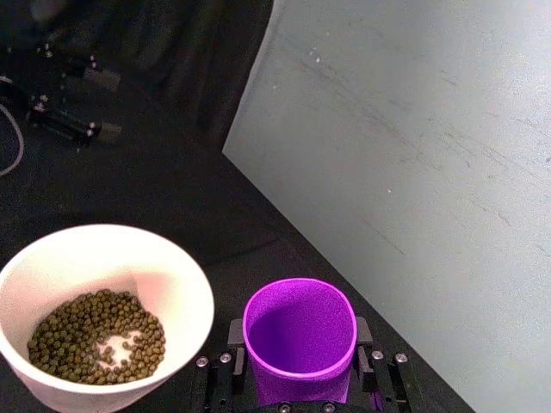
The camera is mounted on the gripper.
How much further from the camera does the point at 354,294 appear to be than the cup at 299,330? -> 28.2 cm
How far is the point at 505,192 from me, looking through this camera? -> 57.6 cm
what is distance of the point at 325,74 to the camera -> 76.8 cm
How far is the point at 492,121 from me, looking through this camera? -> 57.5 cm
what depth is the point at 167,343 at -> 27.1 cm
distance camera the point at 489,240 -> 60.2 cm
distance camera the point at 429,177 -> 65.4 cm
